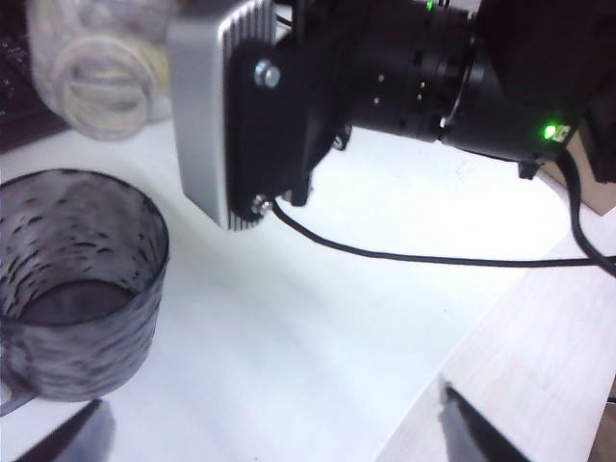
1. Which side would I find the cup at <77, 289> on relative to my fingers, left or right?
left
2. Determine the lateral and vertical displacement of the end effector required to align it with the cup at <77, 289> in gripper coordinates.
Left by 13.5 centimetres, then down by 7.8 centimetres.
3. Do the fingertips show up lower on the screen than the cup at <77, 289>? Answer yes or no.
Yes.
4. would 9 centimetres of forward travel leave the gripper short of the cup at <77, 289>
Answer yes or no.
Yes.
